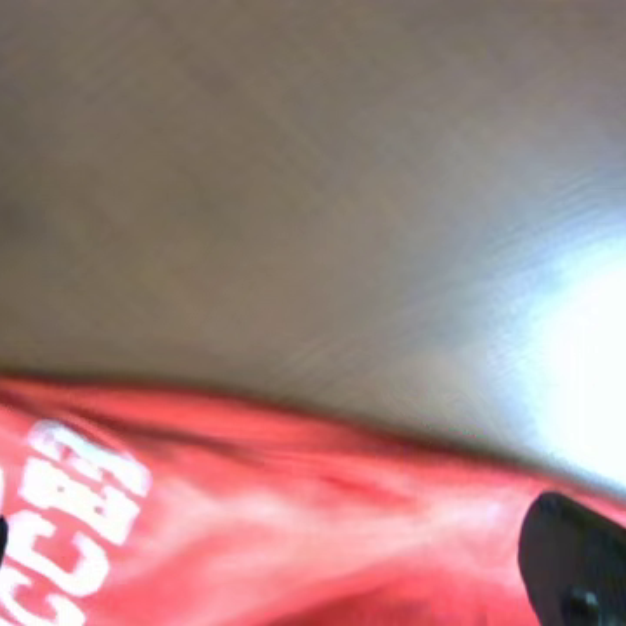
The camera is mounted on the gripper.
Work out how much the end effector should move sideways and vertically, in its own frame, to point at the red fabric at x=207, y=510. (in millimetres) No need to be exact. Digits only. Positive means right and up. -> (-28, -145)
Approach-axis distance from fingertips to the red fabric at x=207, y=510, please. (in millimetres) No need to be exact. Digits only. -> 152
